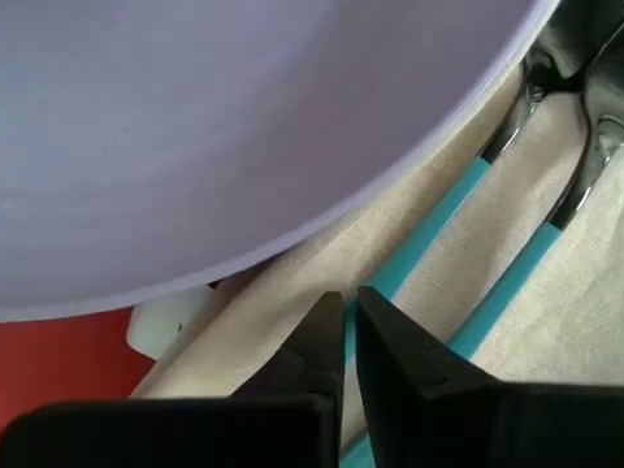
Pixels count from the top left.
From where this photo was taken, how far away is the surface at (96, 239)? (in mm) 90 mm
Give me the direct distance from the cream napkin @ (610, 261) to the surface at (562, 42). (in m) 0.058 m
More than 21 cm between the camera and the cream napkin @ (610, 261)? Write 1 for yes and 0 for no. 0
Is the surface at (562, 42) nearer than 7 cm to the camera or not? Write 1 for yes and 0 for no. 0
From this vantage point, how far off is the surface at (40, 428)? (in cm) 3.4 cm
